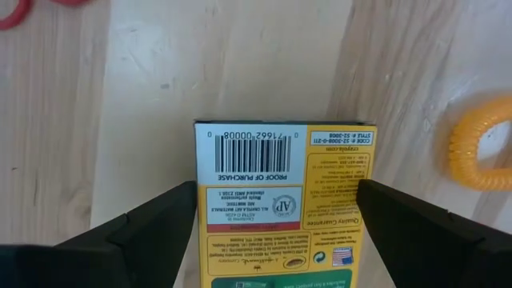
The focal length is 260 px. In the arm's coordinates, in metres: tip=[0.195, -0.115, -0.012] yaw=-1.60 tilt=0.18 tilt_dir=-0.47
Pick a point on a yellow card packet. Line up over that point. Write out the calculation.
Yellow card packet: at (279, 173)
Spot straight below the gripper: (281, 191)
Gap right in the picture ≈ -0.002 m
Gap up in the picture ≈ 0.011 m
Picture right, in the arm's axes = (cos(yaw), sin(yaw)) = (cos(-1.60), sin(-1.60)) = (-0.029, -1.000)
Picture up, in the arm's axes = (-sin(yaw), cos(yaw)) = (1.000, -0.029)
Move = gap right · picture right + gap up · picture up = -0.002 · (-0.029, -1.000) + 0.011 · (1.000, -0.029) = (0.011, 0.002) m
Goal = tip + move = (0.195, -0.115) + (0.011, 0.002) = (0.206, -0.113) m
Length of the move = √(0.011² + 0.002²) = 0.011 m
Lined up before moving (within 0.02 m)? 0.011 < 0.02, so yes
